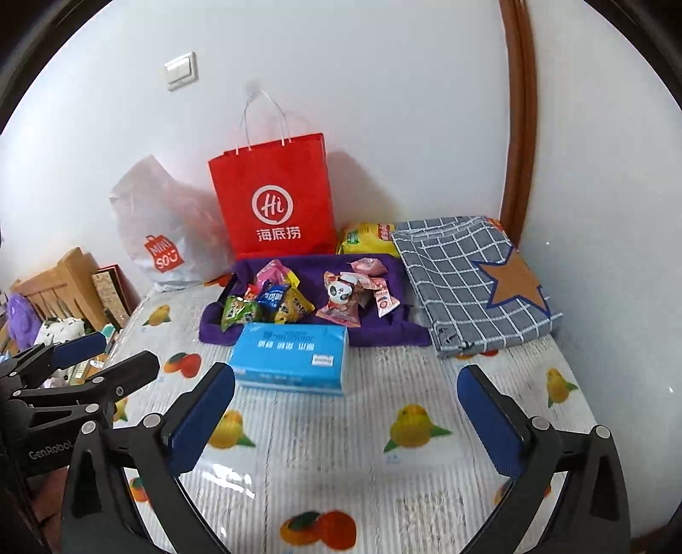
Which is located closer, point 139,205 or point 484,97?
point 139,205

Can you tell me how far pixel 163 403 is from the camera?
12.49 inches

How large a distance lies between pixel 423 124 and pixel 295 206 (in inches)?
13.65

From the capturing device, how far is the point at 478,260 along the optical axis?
1.636 ft

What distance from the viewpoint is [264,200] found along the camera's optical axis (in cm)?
47.6

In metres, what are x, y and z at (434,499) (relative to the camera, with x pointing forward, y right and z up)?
(0.211, 0.099, -0.234)

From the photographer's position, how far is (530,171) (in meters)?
0.482

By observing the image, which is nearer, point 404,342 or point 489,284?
point 404,342

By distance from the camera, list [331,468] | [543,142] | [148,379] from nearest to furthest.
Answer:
[148,379] → [331,468] → [543,142]

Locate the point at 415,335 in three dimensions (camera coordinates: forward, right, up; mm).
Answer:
(391, 107, -70)

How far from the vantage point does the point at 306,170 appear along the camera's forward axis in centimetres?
43.7

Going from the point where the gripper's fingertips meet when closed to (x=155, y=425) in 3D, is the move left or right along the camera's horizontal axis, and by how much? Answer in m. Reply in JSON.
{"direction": "left", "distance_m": 0.063}

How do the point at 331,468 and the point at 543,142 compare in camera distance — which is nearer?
the point at 331,468

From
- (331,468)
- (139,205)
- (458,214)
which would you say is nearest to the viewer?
(331,468)

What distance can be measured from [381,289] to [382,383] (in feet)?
0.542

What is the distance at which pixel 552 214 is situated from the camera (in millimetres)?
449

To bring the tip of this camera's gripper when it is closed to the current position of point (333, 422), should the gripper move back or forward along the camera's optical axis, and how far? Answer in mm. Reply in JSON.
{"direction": "forward", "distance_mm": 176}

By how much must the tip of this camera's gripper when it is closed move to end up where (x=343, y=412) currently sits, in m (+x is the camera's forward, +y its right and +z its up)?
(0.187, -0.004, -0.123)

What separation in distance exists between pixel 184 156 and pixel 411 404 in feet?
2.329

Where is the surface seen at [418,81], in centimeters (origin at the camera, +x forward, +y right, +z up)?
(42.6, 15.9, 45.8)

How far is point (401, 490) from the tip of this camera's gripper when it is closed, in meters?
0.220

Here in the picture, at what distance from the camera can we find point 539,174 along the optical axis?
45.9 centimetres

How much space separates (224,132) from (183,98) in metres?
0.156

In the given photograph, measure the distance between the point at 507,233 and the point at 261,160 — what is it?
0.637 m

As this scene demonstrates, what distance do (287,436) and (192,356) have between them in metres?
0.234

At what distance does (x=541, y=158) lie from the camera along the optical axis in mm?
433

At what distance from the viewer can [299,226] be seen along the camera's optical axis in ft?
1.680
